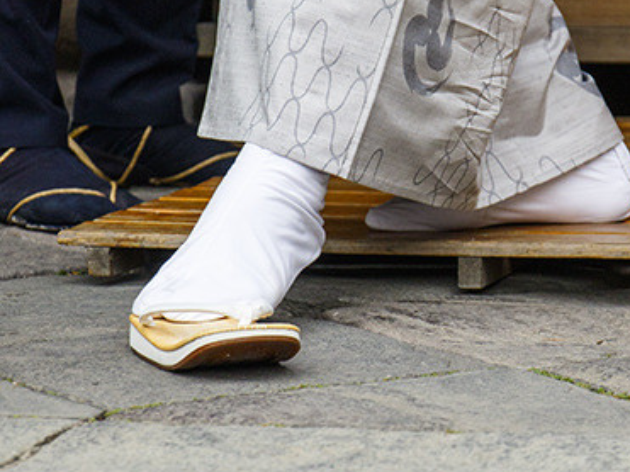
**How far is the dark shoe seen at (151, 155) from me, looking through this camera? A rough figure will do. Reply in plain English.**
From the viewpoint of this photo, the dark shoe seen at (151, 155) is 96 in away.

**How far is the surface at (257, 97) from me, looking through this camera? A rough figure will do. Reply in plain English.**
From the viewpoint of this photo, the surface at (257, 97) is 73 in away.

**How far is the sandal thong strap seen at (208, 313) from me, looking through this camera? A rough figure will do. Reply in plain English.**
From the viewpoint of this photo, the sandal thong strap seen at (208, 313) is 68 in away.

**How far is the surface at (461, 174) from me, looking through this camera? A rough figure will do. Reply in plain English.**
From the viewpoint of this photo, the surface at (461, 174) is 76 in away.

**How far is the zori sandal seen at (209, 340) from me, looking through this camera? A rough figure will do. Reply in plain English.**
From the viewpoint of this photo, the zori sandal seen at (209, 340) is 67 in away.

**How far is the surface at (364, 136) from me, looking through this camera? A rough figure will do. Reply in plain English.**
From the viewpoint of this photo, the surface at (364, 136) is 72 in away.

